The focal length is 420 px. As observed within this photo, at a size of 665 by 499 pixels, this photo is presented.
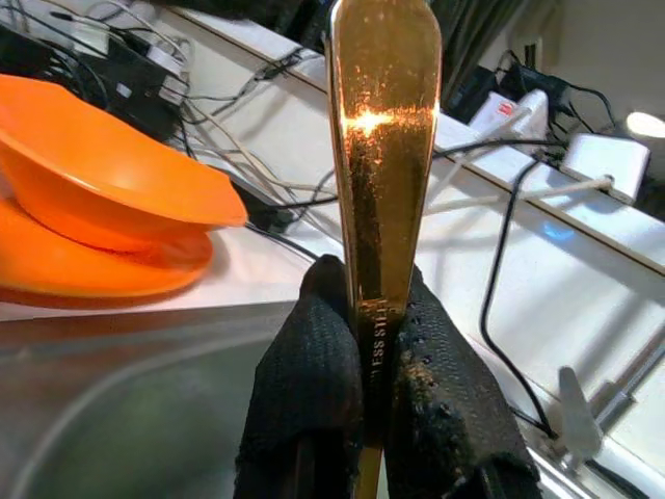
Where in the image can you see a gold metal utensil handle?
(378, 157)

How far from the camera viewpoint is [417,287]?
0.077 m

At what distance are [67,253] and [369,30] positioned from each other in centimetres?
25.2

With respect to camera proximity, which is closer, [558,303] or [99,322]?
[99,322]

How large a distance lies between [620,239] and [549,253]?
69mm

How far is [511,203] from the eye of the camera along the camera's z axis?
1.287 feet

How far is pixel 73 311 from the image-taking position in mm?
214

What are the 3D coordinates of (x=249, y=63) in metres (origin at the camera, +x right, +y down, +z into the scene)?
(-0.131, -0.295, 0.672)

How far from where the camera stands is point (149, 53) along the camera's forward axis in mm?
635

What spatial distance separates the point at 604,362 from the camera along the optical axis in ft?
1.409

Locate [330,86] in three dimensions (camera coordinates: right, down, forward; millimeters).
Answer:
(0, -25, 66)

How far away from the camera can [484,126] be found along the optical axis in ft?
1.751

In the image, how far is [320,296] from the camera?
0.073 m

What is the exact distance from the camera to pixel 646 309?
0.416 meters

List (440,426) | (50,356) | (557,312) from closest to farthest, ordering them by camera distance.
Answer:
(440,426) → (50,356) → (557,312)

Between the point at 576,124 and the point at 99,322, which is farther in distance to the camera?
the point at 576,124
